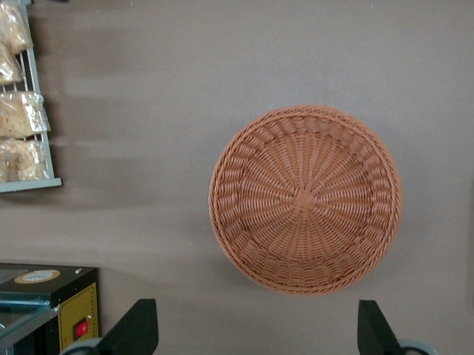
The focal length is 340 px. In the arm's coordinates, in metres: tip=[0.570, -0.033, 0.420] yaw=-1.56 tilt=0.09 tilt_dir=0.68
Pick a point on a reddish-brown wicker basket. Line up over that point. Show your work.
Reddish-brown wicker basket: at (306, 194)
Where the gripper would land: (291, 203)
Offset right in the picture ≈ 0.024 m
Offset up in the picture ≈ 0.016 m
Picture right, in the arm's axes = (cos(yaw), sin(yaw)) = (cos(-1.56), sin(-1.56)) = (0.011, -1.000)
Picture up, in the arm's axes = (-sin(yaw), cos(yaw)) = (1.000, 0.011)
Move = offset right · picture right + offset up · picture up = 0.024 · (0.011, -1.000) + 0.016 · (1.000, 0.011) = (0.016, -0.024) m
Target = tip + move = (0.570, -0.033) + (0.016, -0.024) = (0.586, -0.057) m
Length of the move = √(0.016² + (-0.024)²) = 0.029 m
Lined up already (within 0.02 m)? 0.029 ≥ 0.02, so no
